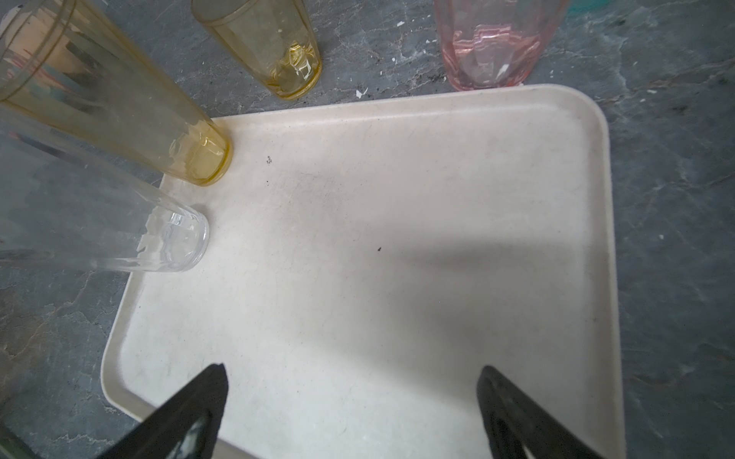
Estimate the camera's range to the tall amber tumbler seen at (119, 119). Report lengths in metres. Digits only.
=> 0.184
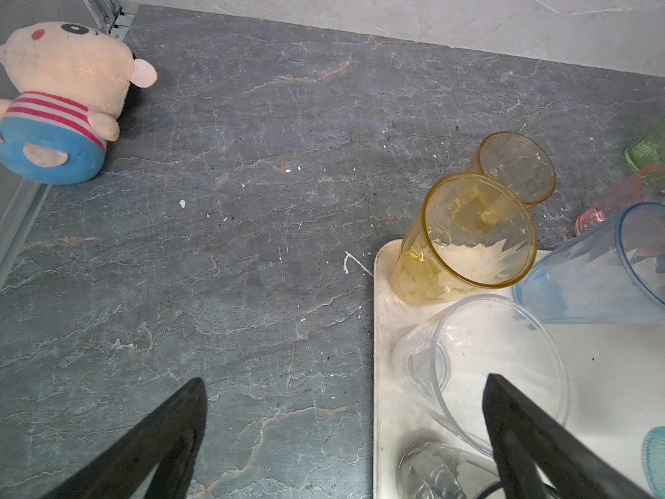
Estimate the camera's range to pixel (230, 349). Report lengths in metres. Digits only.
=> 0.291
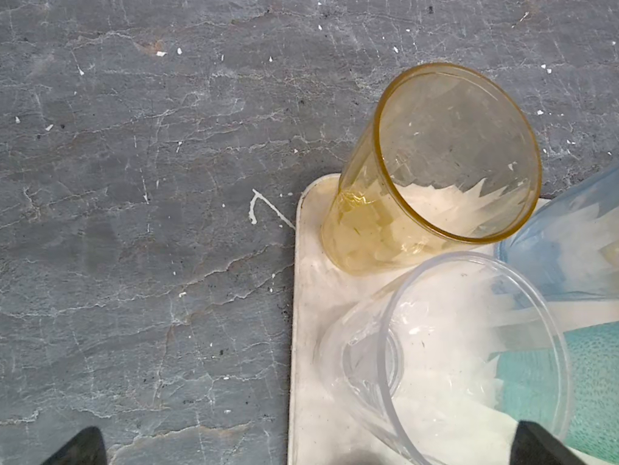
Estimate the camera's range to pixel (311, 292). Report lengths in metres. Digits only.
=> 0.293
